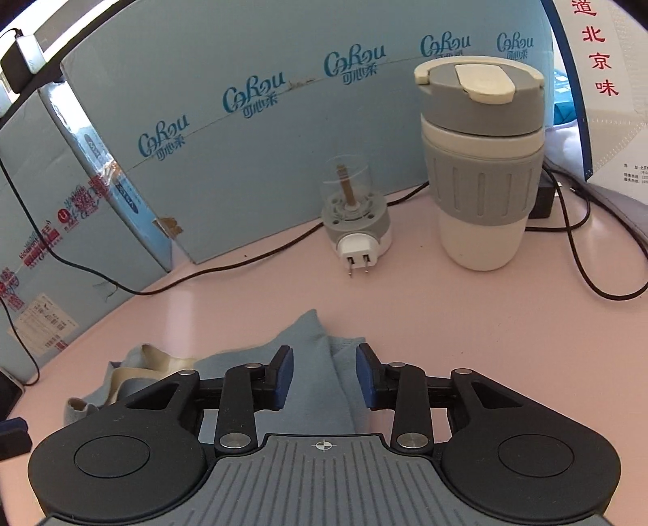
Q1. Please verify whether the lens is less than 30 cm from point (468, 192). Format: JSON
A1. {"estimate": true}

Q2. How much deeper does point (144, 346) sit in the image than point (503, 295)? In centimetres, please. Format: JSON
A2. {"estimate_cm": 3.7}

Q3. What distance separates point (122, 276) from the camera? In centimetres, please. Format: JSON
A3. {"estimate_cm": 30.6}

